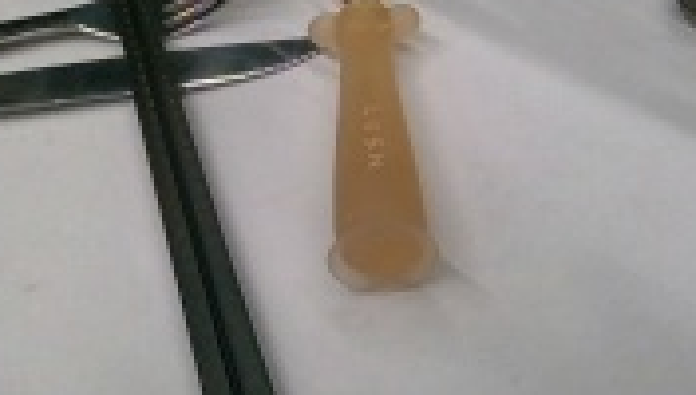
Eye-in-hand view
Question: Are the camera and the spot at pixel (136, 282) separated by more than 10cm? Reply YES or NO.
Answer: YES

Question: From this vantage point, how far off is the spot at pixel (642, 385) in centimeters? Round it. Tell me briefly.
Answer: The depth of the spot at pixel (642, 385) is 15cm.

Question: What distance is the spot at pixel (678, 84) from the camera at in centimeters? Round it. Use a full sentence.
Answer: The photo places the spot at pixel (678, 84) at a depth of 20cm.

